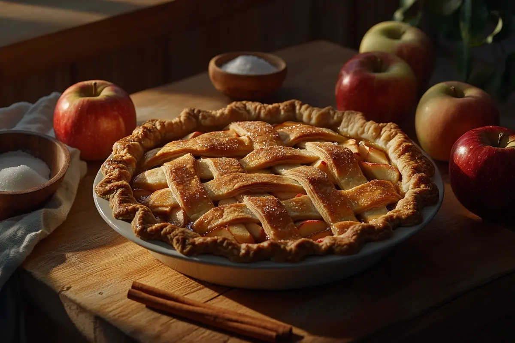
The Euclidean distance from the red apple seen at (377,86) to the apple pie seen at (268,180) measures 24 centimeters.
The camera sees the white ceramic pie dish seen at (270,269) at a depth of 69 centimeters.
Measured from the camera, the yellow-green apple seen at (451,116) is 90 centimeters away.
